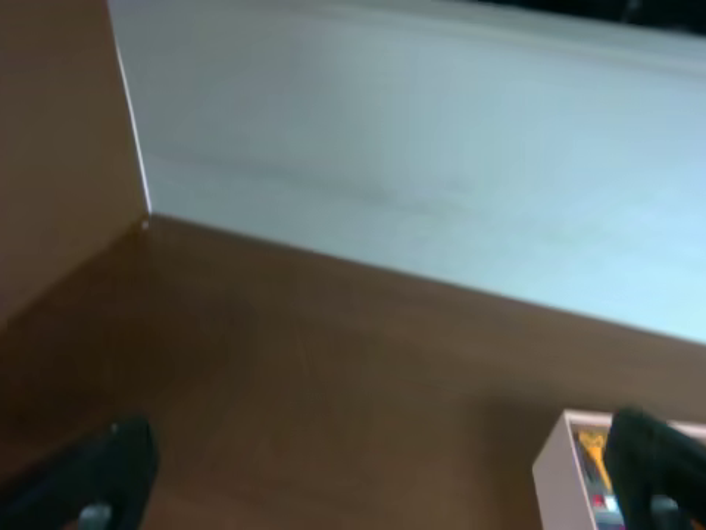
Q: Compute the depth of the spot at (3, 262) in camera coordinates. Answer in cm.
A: 61.8
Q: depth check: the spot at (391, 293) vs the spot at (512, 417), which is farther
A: spot at (391, 293)
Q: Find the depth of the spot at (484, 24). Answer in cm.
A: 54.1
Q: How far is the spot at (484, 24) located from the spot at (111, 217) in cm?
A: 61.7
